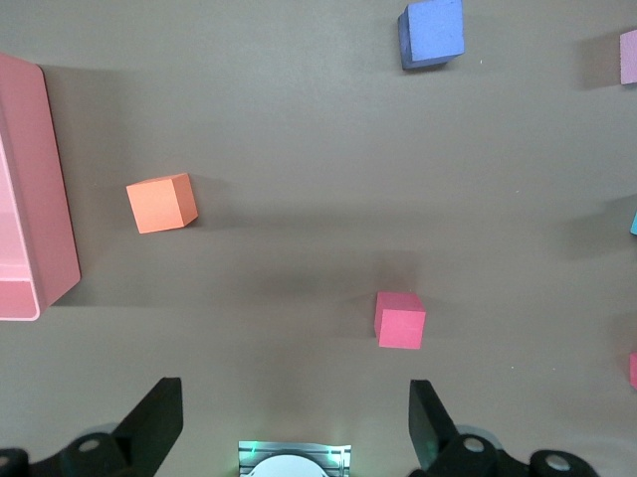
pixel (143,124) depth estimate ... 0.51 metres.
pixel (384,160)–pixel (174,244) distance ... 0.32 metres.
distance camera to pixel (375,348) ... 0.61 metres.
